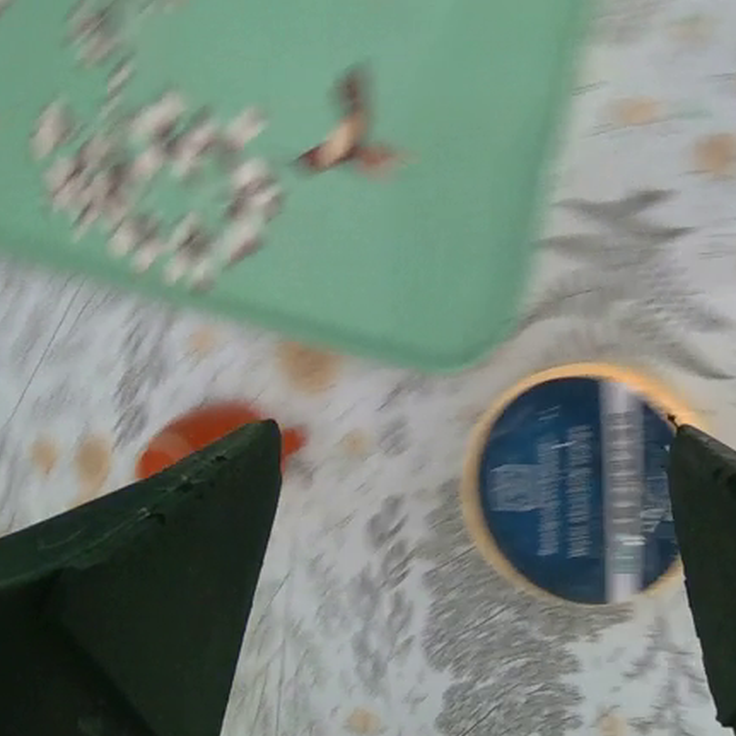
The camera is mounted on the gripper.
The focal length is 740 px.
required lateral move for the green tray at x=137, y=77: Left.
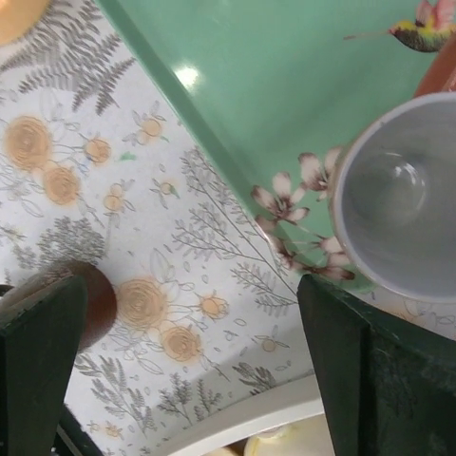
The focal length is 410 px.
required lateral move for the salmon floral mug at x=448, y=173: Right.
